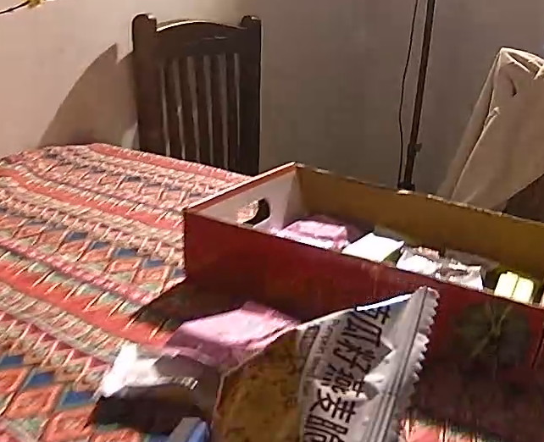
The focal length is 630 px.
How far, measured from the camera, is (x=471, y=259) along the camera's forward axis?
64.5 centimetres

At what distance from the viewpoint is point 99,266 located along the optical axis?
594 millimetres

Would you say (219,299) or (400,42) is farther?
(400,42)

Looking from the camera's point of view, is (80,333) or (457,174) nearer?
(80,333)

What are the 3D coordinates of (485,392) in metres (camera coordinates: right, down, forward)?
(0.158, 0.125, 0.437)

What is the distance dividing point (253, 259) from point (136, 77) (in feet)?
2.330

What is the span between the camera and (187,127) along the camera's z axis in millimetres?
1253

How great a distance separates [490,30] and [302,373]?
1919 mm

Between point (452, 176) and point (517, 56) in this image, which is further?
point (452, 176)

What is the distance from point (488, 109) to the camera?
136.0cm

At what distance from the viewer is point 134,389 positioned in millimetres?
388

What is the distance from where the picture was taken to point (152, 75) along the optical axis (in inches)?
44.03

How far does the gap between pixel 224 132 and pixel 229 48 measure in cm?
18.4

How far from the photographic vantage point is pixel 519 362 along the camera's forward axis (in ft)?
1.467

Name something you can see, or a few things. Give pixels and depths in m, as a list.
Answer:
- open red box [325, 266]: 0.504 m

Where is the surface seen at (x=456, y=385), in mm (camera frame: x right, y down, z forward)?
(137, 121, 443)

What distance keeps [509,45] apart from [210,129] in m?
1.055

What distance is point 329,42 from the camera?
68.53 inches
